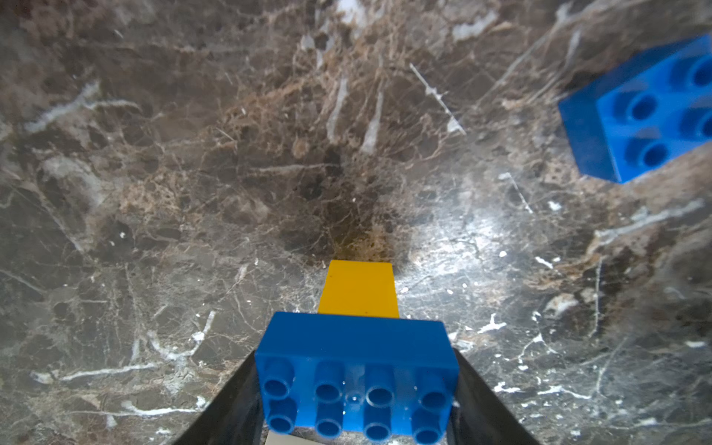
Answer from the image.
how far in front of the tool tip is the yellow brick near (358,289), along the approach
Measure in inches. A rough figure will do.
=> Around 1in to go.
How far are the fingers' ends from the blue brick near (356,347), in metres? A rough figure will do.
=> 0.02m.
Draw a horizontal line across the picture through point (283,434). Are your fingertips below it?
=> No.
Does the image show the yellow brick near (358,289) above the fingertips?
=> Yes.
